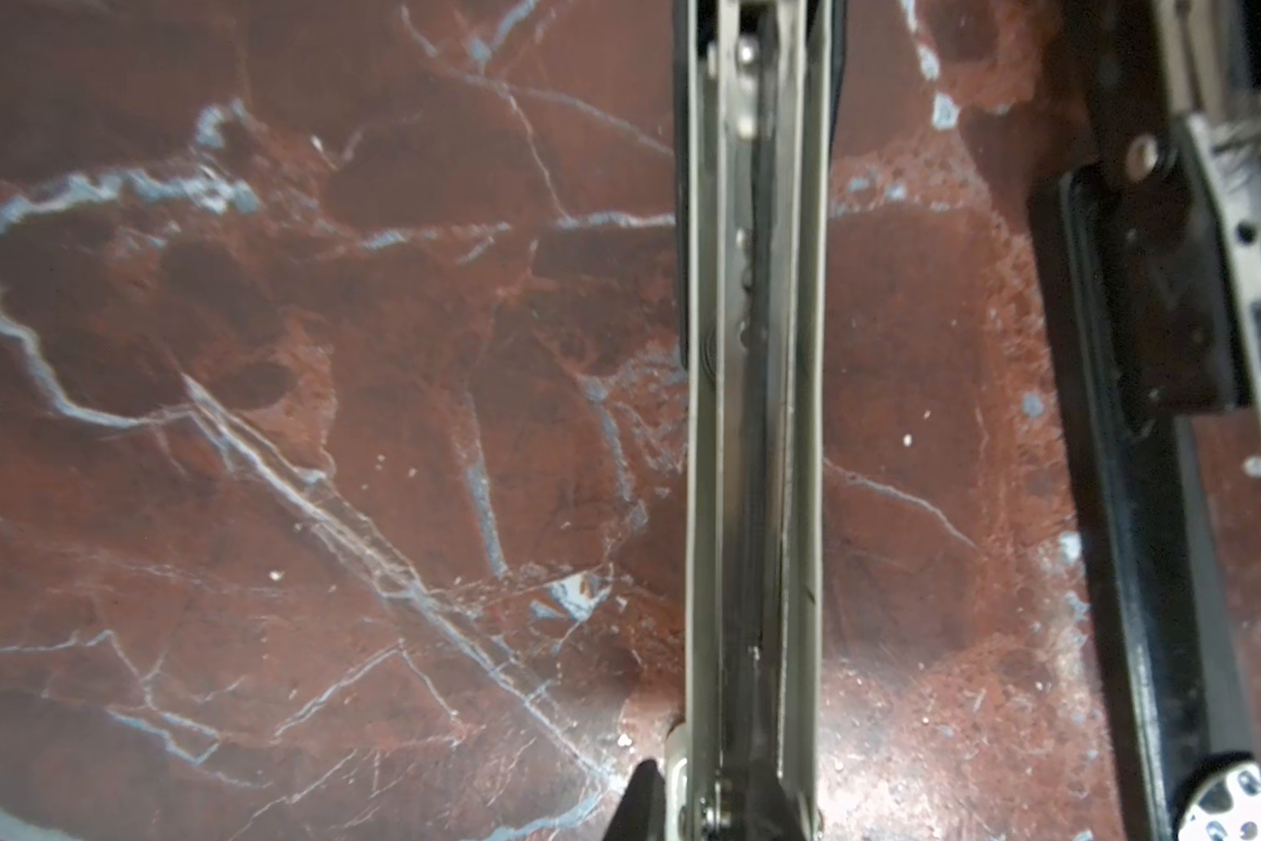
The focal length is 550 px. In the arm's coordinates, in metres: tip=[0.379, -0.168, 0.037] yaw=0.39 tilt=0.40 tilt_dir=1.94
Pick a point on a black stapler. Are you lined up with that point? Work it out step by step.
Black stapler: pixel (1149, 502)
Where the gripper would land: (695, 716)
Offset right in the picture ≈ 0.090 m
Offset up in the picture ≈ 0.046 m
Picture right, in the arm's axes = (cos(yaw), sin(yaw)) = (cos(0.39), sin(0.39)) = (0.925, 0.380)
Picture up, in the arm's axes = (-sin(yaw), cos(yaw)) = (-0.380, 0.925)
Move = offset right * picture right + offset up * picture up = 0.090 * (0.925, 0.380) + 0.046 * (-0.380, 0.925) = (0.066, 0.077) m
Target = tip + move = (0.379, -0.168) + (0.066, 0.077) = (0.445, -0.091) m
Distance to move = sqrt(0.066^2 + 0.077^2) = 0.101 m
Lined up (within 0.02 m)? 0.101 >= 0.02, so no
